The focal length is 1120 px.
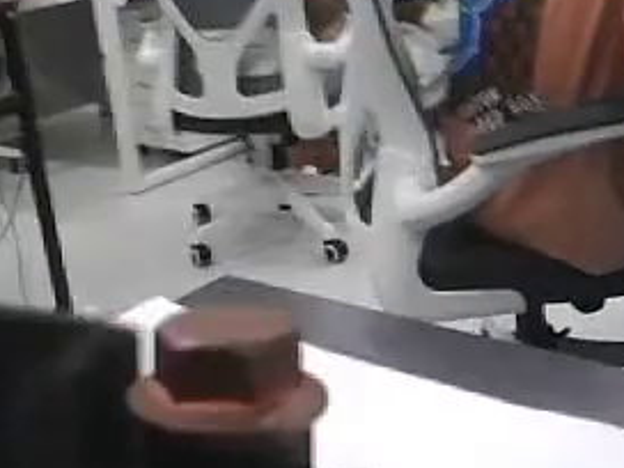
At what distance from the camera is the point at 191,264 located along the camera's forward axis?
2977 millimetres

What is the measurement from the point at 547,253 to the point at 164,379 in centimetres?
151.5

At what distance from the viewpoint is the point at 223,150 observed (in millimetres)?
3815

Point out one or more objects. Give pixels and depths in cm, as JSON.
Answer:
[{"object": "rusty hex-headed bolt", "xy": [225, 361], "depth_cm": 10.9}]

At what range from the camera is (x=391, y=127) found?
1.65m

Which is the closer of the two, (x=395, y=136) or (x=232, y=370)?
(x=232, y=370)

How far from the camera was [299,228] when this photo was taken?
10.305 feet

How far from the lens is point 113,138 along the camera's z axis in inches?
172.90

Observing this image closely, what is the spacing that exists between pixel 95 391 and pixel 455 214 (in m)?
1.46

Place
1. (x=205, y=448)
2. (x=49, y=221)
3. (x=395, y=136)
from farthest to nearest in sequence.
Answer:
(x=49, y=221) → (x=395, y=136) → (x=205, y=448)

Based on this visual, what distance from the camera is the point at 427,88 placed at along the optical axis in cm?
168.0

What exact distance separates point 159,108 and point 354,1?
1525 mm

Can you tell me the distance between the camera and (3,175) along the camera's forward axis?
360.4 centimetres

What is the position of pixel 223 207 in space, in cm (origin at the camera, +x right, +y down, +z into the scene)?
(-26.8, -8.0, 339.5)

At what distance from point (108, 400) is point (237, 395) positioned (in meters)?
0.03

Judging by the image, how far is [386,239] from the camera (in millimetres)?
1678

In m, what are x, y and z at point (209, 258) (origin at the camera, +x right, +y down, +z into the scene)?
(-0.275, 0.065, 3.010)

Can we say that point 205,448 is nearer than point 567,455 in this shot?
Yes
